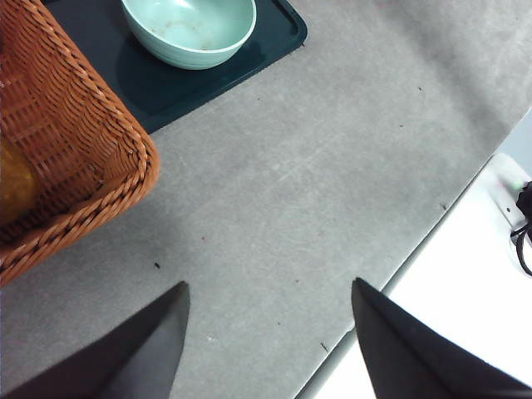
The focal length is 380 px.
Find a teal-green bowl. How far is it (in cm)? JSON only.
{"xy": [189, 28], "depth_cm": 39.3}
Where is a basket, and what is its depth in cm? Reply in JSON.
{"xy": [67, 166], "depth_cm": 29.7}
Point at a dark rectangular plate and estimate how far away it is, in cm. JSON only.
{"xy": [167, 83], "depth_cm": 36.2}
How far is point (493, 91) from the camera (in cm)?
54.4
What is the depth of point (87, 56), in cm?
34.1
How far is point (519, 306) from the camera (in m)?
0.421
